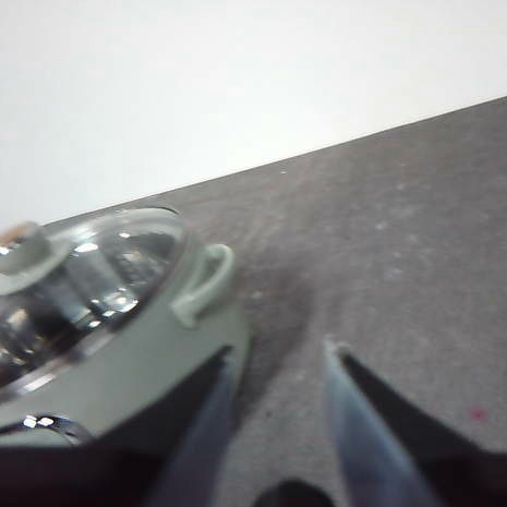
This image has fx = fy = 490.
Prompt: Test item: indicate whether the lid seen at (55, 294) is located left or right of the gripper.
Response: left

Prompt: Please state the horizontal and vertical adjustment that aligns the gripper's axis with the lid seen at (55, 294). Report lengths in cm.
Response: 22.1 left, 12.9 down

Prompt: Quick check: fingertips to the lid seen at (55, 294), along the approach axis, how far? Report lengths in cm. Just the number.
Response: 31.2

